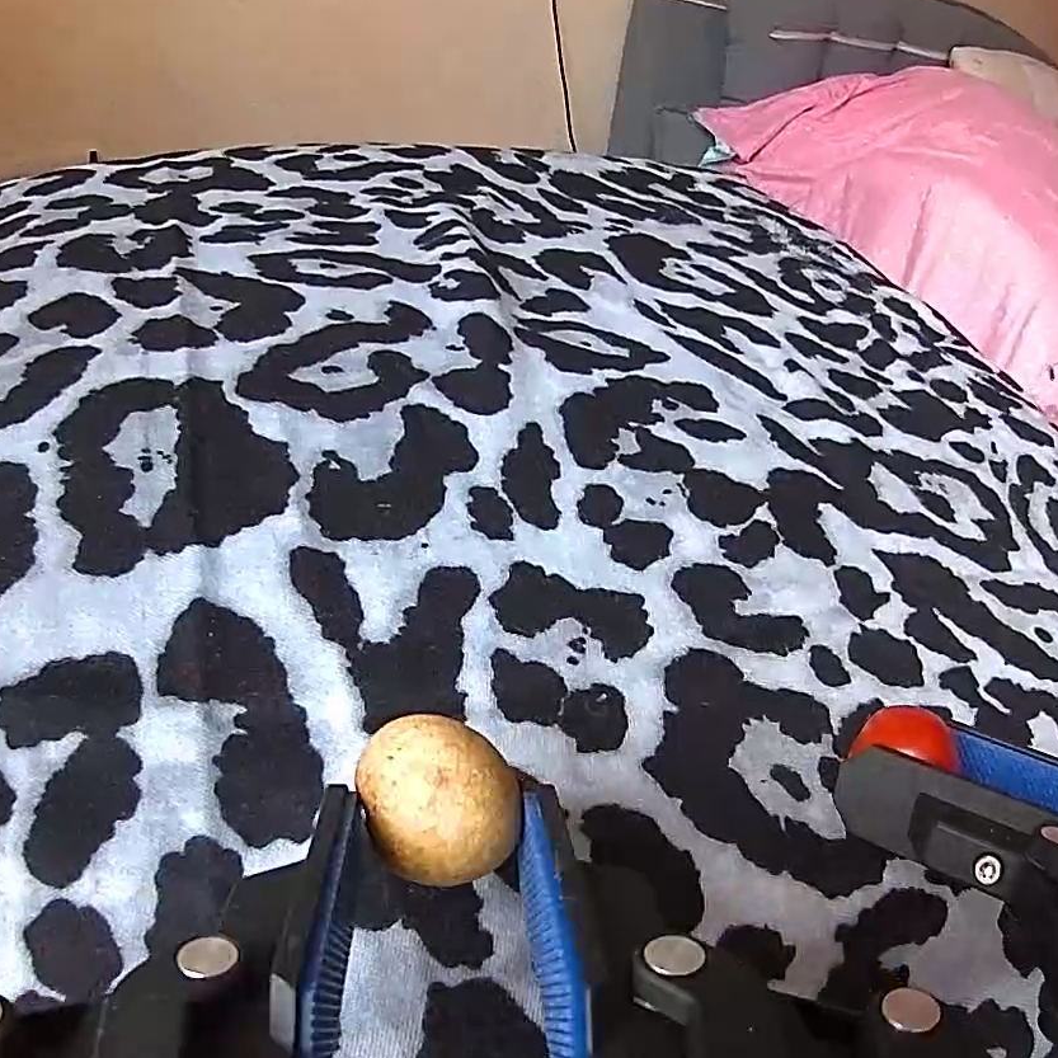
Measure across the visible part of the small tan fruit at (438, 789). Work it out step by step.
True span ≈ 2.7 cm
Edges: (415, 715), (468, 881)
Span in pixels = √((468 − 415)² + (881 − 715)²) = 174 px
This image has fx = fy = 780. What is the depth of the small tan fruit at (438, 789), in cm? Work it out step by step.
Distance = focal length × true span ÷ span in pixels = 780 × 2.7 ÷ 174 = 12.1 cm
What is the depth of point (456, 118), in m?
1.390
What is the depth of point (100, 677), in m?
0.165
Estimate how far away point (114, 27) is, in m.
1.051
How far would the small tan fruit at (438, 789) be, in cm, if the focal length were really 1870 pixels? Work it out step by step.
Distance = focal length × true span ÷ span in pixels = 1870 × 2.7 ÷ 174 = 29.0 cm
